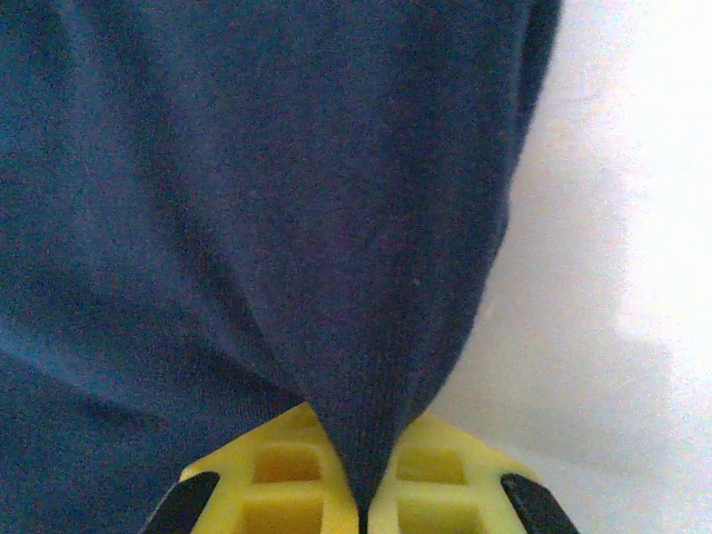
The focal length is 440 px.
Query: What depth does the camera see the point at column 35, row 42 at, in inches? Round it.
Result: 5 in
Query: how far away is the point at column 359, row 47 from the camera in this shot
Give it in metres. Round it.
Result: 0.10 m
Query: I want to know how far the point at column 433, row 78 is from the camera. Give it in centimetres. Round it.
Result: 10 cm
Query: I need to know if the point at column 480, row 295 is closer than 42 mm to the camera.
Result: no
